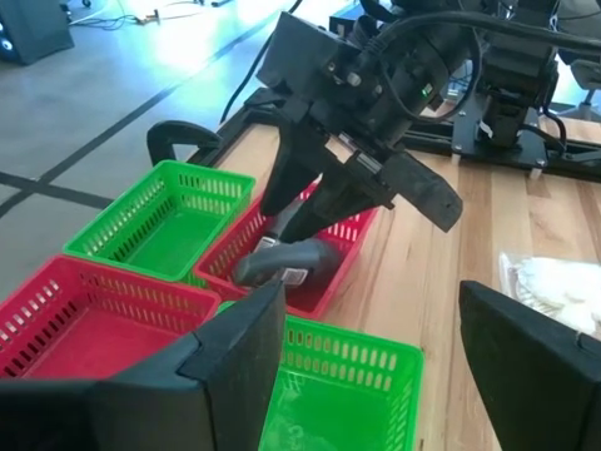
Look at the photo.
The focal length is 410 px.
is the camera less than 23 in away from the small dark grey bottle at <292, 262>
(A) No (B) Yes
B
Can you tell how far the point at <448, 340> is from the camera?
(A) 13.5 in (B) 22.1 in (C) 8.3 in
A
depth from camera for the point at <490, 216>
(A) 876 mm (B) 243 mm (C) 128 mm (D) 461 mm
D
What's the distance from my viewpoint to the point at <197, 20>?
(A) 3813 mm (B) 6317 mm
A
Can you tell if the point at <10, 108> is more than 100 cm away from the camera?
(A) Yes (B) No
A
